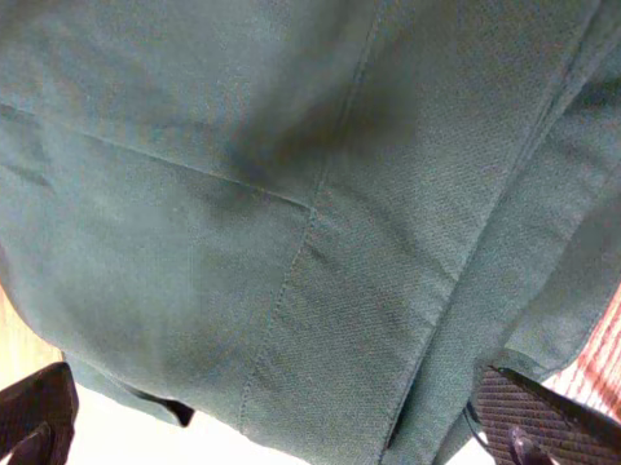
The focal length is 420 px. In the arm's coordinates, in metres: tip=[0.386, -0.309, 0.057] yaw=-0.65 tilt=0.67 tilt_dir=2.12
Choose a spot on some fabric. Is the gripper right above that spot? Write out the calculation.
Fabric: pixel (318, 195)
Going straight down, the gripper lands at: (340, 345)
Gap right in the image ≈ -0.007 m
Gap up in the image ≈ 0.040 m
Image right, in the arm's axes = (cos(yaw), sin(yaw)) = (cos(-0.65), sin(-0.65)) = (0.796, -0.605)
Image up, in the arm's axes = (-sin(yaw), cos(yaw)) = (0.605, 0.796)
Move = gap right × image right + gap up × image up = -0.007 × (0.796, -0.605) + 0.040 × (0.605, 0.796) = (0.019, 0.036) m
New position = tip + move = (0.386, -0.309) + (0.019, 0.036) = (0.405, -0.273) m
Distance to move = √(0.019² + 0.036²) = 0.041 m
Lined up (within 0.02 m)? 0.041 ≥ 0.02, so no
